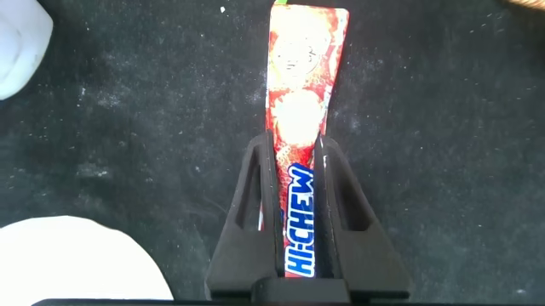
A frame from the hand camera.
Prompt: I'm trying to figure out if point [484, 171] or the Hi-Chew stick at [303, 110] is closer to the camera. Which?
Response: Hi-Chew stick at [303, 110]

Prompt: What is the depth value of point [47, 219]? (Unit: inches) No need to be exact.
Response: 5

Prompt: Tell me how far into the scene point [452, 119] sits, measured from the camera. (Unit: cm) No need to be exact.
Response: 13

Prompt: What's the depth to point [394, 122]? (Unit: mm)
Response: 125

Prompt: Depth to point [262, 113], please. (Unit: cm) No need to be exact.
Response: 12

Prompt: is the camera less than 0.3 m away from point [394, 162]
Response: Yes

